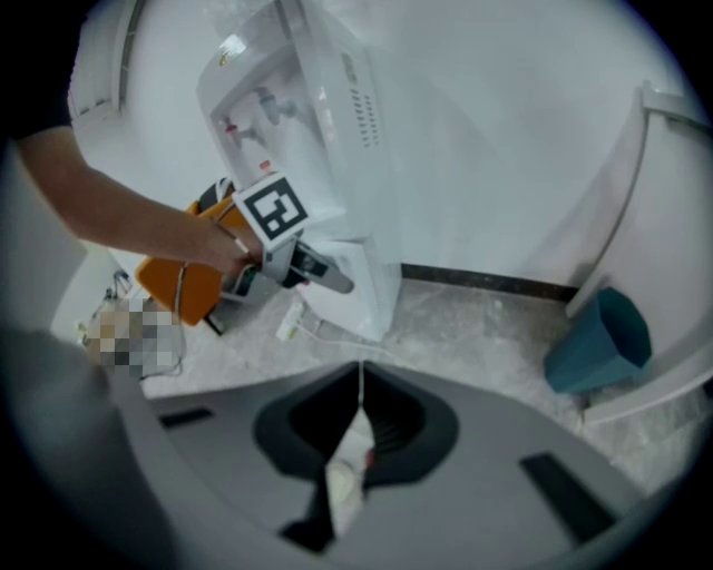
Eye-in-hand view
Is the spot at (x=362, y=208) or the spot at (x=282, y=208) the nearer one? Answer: The spot at (x=282, y=208).
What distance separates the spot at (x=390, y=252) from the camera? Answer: About 51.2 centimeters.
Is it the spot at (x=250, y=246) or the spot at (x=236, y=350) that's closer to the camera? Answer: The spot at (x=250, y=246).
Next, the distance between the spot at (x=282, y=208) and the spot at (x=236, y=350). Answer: About 82.8 centimeters.
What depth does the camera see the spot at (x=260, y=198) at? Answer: About 14.7 centimeters.
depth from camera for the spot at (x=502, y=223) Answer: About 41.0 centimeters.
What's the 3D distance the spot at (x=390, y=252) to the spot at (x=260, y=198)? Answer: About 41.4 centimeters.
